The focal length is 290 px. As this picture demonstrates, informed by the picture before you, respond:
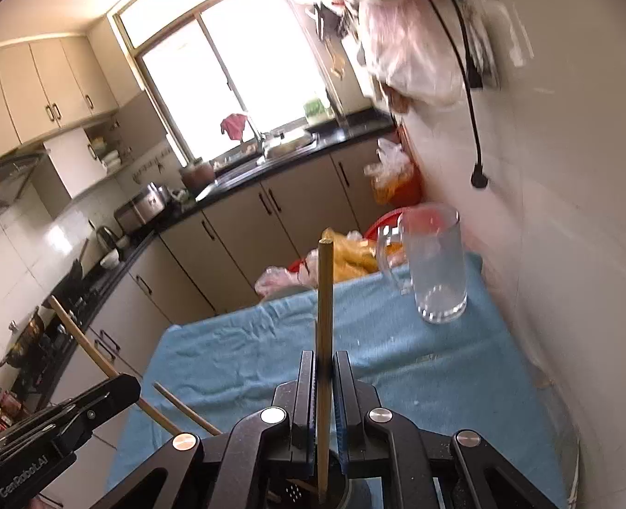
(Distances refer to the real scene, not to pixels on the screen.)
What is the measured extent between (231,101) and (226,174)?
1.738 ft

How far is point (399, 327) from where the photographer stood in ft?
1.30

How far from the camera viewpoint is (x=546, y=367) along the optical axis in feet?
1.18

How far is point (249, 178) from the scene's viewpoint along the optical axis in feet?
4.46

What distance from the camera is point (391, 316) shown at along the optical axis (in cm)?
41.7

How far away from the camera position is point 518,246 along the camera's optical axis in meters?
0.42

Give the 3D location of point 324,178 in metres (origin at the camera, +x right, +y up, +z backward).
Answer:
(0.054, 0.365, -1.337)

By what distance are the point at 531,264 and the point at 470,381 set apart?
0.26 metres

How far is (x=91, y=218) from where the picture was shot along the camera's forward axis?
153.9cm

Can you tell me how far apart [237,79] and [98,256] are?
1.49 metres

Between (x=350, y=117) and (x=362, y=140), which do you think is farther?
(x=350, y=117)

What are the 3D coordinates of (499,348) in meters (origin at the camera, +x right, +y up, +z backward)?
(0.240, -0.114, -0.294)

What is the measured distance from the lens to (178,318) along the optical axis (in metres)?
1.49

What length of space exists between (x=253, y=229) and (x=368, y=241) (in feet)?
2.64

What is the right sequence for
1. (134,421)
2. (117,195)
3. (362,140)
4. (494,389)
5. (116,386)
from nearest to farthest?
(116,386) < (494,389) < (134,421) < (362,140) < (117,195)

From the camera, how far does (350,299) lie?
19.05 inches

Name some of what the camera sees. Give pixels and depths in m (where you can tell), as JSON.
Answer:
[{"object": "hanging bags", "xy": [408, 58], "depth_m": 0.408}, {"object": "glass mug", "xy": [436, 266]}]

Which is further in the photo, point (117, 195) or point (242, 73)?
point (117, 195)
